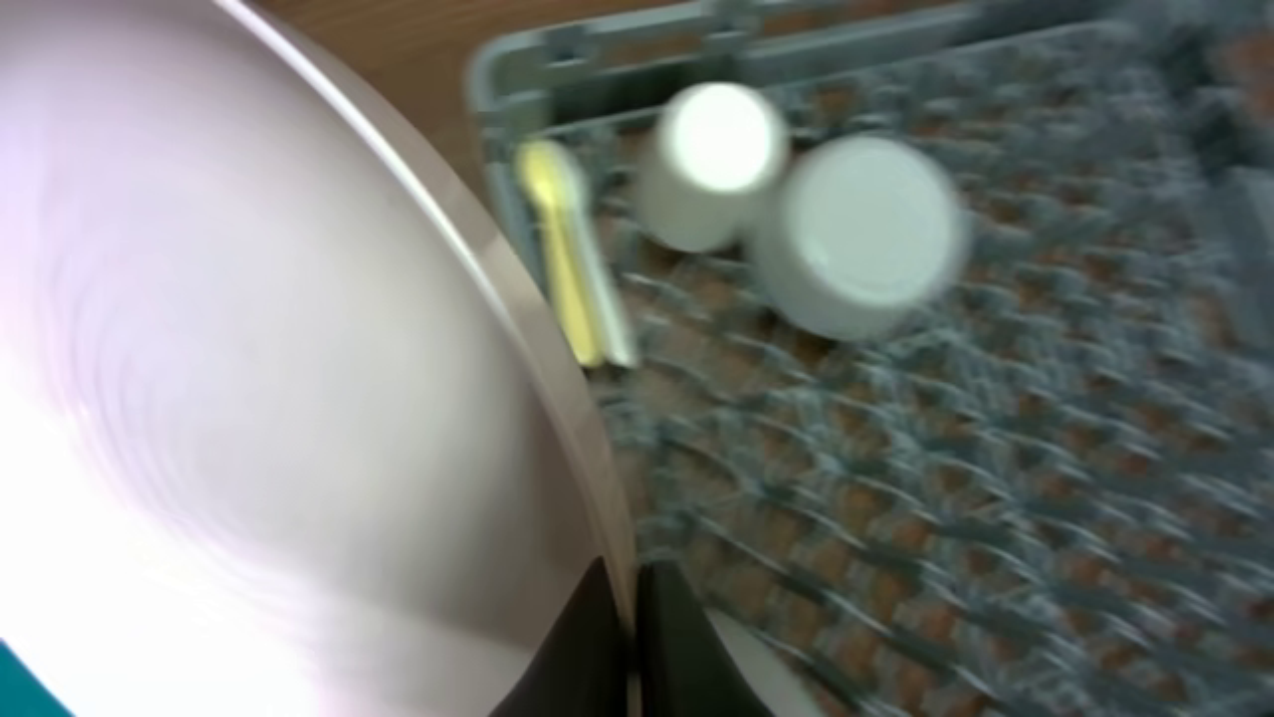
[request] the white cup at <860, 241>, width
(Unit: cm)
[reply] 11.5 centimeters
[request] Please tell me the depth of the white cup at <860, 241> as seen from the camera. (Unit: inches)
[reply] 13.4 inches
